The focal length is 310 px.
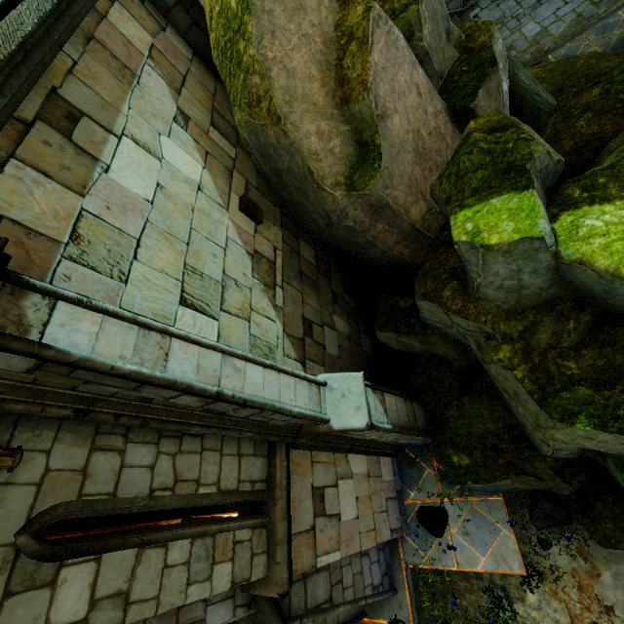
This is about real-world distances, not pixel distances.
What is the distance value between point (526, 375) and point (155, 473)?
4.58 metres

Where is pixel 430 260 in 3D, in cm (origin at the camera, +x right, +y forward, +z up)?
(196, 517, 85)

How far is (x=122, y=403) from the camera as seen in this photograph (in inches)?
107

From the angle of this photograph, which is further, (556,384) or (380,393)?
(380,393)

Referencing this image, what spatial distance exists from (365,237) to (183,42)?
5.24m

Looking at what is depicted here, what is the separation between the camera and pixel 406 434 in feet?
17.6

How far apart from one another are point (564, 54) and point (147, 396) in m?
17.7

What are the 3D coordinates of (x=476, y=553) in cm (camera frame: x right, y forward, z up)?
(313, 595, -460)

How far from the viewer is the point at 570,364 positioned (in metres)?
3.98

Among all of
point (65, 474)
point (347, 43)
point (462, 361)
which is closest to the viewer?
point (65, 474)

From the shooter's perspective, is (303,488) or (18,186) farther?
(303,488)

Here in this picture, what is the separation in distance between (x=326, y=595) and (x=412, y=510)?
281cm

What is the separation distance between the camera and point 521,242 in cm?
344

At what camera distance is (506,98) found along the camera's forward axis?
6020mm

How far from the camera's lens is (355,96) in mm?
4426

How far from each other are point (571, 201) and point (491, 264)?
1.04 m

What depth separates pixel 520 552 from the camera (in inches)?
222

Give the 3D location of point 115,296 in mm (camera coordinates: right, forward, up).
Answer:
(-2064, 3277, 159)

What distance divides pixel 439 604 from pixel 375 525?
2131mm

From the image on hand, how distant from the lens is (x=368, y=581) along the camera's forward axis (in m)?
5.83

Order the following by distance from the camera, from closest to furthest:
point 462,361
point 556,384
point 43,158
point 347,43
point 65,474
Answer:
point 65,474 < point 43,158 < point 556,384 < point 347,43 < point 462,361

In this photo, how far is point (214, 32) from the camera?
16.2ft
